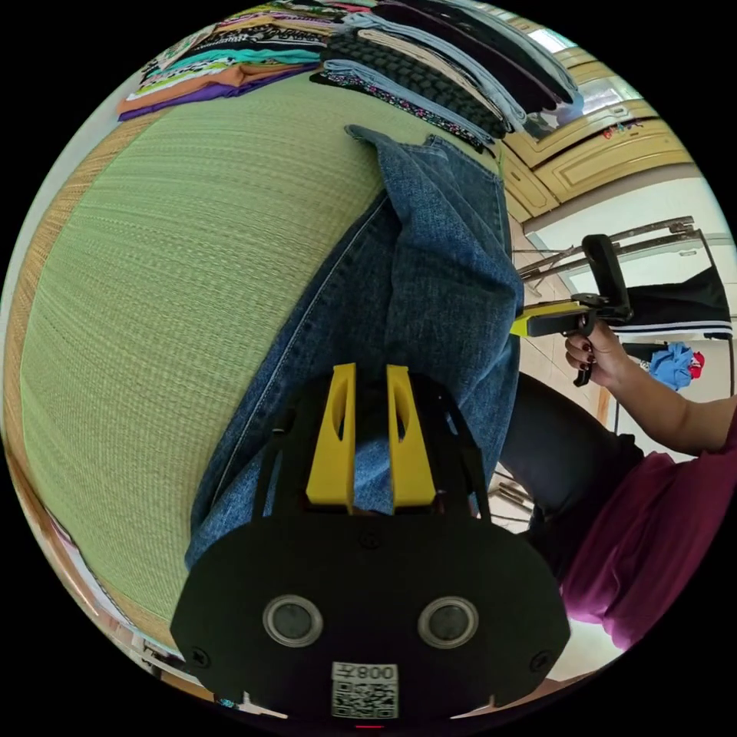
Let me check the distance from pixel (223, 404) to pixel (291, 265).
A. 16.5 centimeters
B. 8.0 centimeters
A.
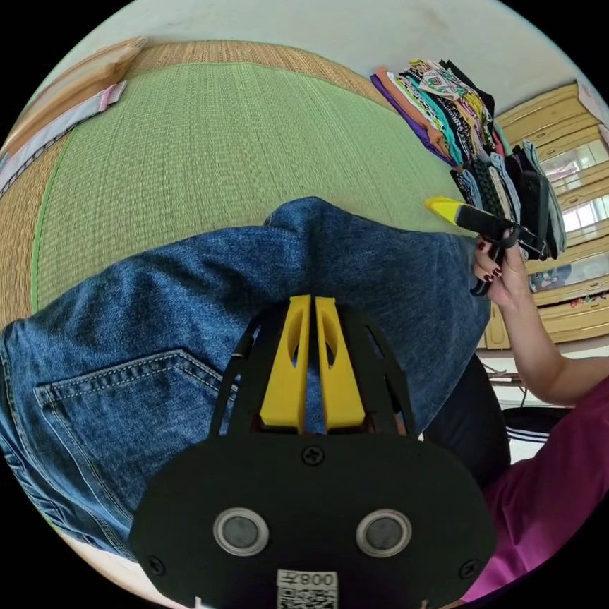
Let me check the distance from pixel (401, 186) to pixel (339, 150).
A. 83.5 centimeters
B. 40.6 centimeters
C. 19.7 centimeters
C.
